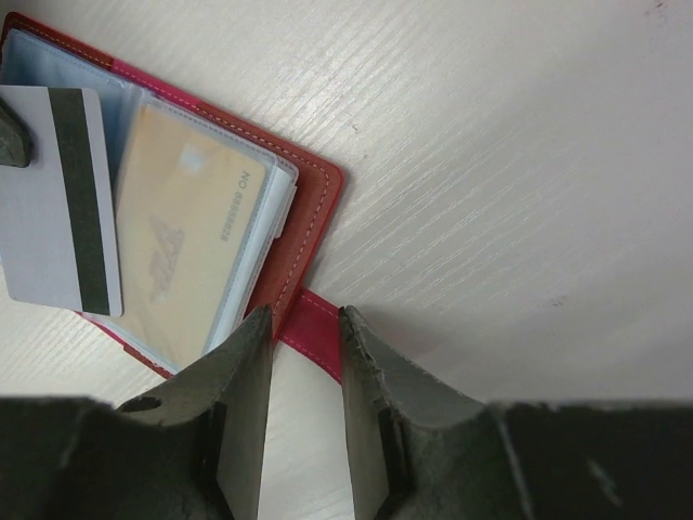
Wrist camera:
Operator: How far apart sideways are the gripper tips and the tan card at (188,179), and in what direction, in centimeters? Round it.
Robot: 4 cm left, more or less.
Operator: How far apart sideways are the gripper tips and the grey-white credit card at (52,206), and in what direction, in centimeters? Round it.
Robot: 10 cm left, more or less.
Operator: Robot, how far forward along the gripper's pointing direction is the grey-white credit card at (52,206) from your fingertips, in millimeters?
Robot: 47 mm or so.
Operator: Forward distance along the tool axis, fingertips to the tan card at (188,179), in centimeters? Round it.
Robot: 4 cm forward.
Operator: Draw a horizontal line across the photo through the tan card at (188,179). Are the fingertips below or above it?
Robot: The fingertips appear below the tan card at (188,179) in the photo.
